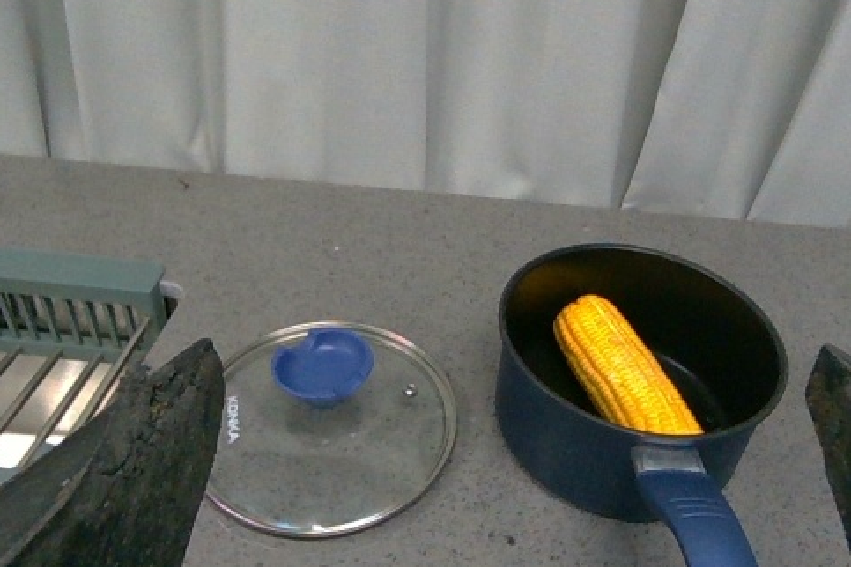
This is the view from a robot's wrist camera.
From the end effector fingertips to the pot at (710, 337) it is 0.414 metres.
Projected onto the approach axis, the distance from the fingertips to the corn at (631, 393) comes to 0.230 metres.
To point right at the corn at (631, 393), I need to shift 0.099 metres right and 0.216 metres down.
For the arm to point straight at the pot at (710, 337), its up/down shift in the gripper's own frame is 0.229 metres down.
